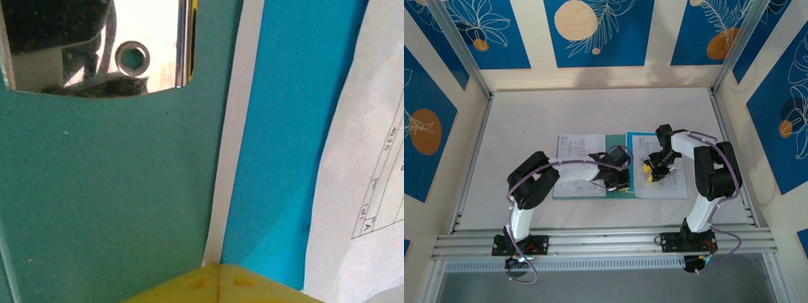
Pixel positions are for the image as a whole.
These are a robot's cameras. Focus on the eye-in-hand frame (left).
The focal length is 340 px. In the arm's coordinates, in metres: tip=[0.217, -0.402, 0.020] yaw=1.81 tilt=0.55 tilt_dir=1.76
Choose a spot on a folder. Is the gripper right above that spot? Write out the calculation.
Folder: pixel (110, 192)
Where the gripper would land: (217, 280)
Gap right in the image ≈ -0.024 m
Gap up in the image ≈ 0.038 m
Image right, in the arm's axes = (cos(yaw), sin(yaw)) = (cos(1.81), sin(1.81)) = (-0.237, 0.972)
Image up, in the arm's axes = (-sin(yaw), cos(yaw)) = (-0.972, -0.237)
Move = gap right * image right + gap up * image up = -0.024 * (-0.237, 0.972) + 0.038 * (-0.972, -0.237) = (-0.031, -0.032) m
New position = tip + move = (0.217, -0.402) + (-0.031, -0.032) = (0.186, -0.434) m
Distance to move = sqrt((-0.031)^2 + (-0.032)^2) = 0.045 m
Lined up (within 0.02 m)? 0.045 >= 0.02, so no
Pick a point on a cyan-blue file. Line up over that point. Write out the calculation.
Cyan-blue file: pixel (307, 106)
Where the gripper would land: (217, 280)
Gap right in the image ≈ 0.027 m
Gap up in the image ≈ 0.046 m
Image right, in the arm's axes = (cos(yaw), sin(yaw)) = (cos(1.81), sin(1.81)) = (-0.237, 0.972)
Image up, in the arm's axes = (-sin(yaw), cos(yaw)) = (-0.972, -0.237)
Move = gap right * image right + gap up * image up = 0.027 * (-0.237, 0.972) + 0.046 * (-0.972, -0.237) = (-0.051, 0.015) m
New position = tip + move = (0.217, -0.402) + (-0.051, 0.015) = (0.166, -0.387) m
Distance to move = sqrt((-0.051)^2 + 0.015^2) = 0.053 m
Lined up before the move (within 0.02 m)? 0.053 >= 0.02, so no
